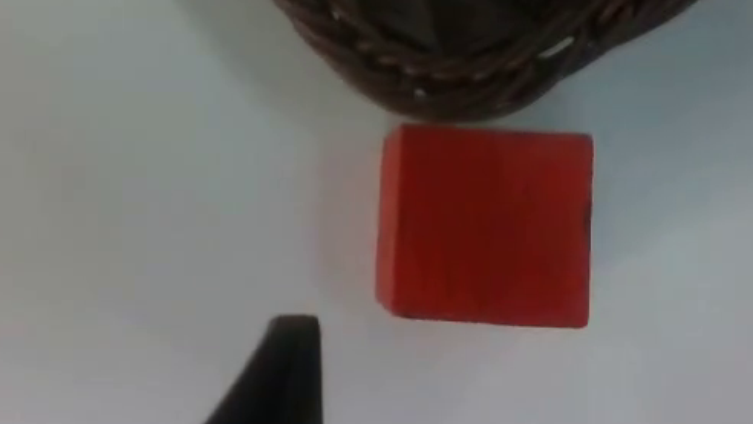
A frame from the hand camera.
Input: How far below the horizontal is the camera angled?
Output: about 85°
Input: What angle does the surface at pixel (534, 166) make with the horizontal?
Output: about 2°
